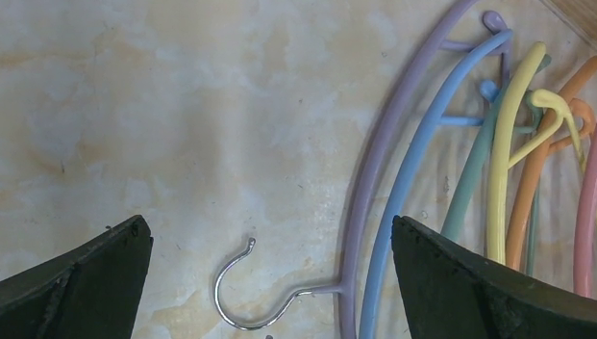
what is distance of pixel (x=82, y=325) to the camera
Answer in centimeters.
9.3

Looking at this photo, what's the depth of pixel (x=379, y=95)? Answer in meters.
0.268

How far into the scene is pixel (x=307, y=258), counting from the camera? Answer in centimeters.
26.1

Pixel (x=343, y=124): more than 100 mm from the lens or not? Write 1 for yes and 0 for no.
1

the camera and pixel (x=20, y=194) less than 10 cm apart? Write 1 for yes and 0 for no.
0

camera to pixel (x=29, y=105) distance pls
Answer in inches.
8.0

